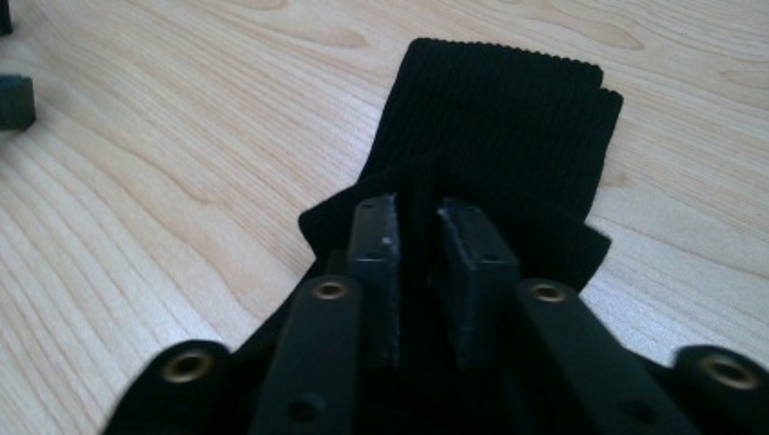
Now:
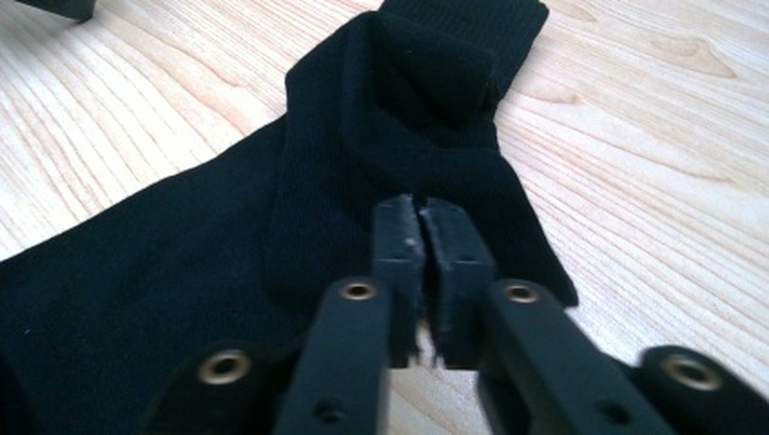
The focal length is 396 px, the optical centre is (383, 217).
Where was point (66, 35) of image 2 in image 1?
[10, 149]
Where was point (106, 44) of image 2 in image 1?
[55, 157]
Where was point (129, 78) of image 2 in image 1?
[86, 204]
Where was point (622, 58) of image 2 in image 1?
[682, 105]
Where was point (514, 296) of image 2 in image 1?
on the gripper
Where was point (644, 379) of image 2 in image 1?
on the gripper
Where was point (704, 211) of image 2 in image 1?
out of view
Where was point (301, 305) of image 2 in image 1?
out of view
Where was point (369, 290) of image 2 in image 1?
on the gripper
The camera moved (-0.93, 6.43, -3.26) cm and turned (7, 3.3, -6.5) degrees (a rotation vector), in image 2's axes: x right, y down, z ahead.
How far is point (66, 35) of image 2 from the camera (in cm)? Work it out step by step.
Same point in image 1: (10, 149)
Lens distortion: small
Corrected for the turn = (10, 149) rotated by (-7, -3.3, 6.5) degrees = (-19, 151)
Parallax in y = 151 − 35 = 116 px
Pixels from centre = 151 − 217 = -66 px
Depth = (focal length × move down − pixels from centre × move ahead) ÷ parallax = (396 × 6.43 − (-66) × (-3.26)) ÷ 116 = (2546.28 − 215.16) ÷ 116 = 2331.12 ÷ 116 = 20.1 cm
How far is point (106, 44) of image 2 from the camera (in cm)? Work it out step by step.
Same point in image 1: (55, 157)
Lens distortion: small
Corrected for the turn = (55, 157) rotated by (-7, -3.3, 6.5) degrees = (27, 165)
Parallax in y = 165 − 44 = 121 px
Pixels from centre = 165 − 217 = -52 px
Depth = (focal length × move down − pixels from centre × move ahead) ÷ parallax = (396 × 6.43 − (-52) × (-3.26)) ÷ 121 = (2546.28 − 169.52) ÷ 121 = 2376.76 ÷ 121 = 19.6 cm
